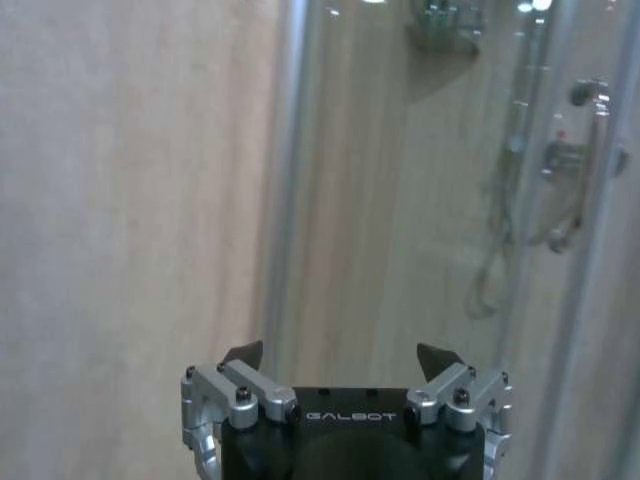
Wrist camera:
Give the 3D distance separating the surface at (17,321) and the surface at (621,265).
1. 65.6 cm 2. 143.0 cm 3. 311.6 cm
2
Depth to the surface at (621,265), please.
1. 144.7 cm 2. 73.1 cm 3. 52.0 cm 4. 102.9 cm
4
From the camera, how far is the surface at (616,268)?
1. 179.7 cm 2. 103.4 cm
2
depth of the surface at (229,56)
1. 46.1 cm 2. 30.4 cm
1
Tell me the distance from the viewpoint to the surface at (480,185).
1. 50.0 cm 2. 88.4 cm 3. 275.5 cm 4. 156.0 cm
1
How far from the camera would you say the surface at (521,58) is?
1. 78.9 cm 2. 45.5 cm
2
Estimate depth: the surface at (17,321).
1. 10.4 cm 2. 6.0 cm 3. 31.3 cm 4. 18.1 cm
3
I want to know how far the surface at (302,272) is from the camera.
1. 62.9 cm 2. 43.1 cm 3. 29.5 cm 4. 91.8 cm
1
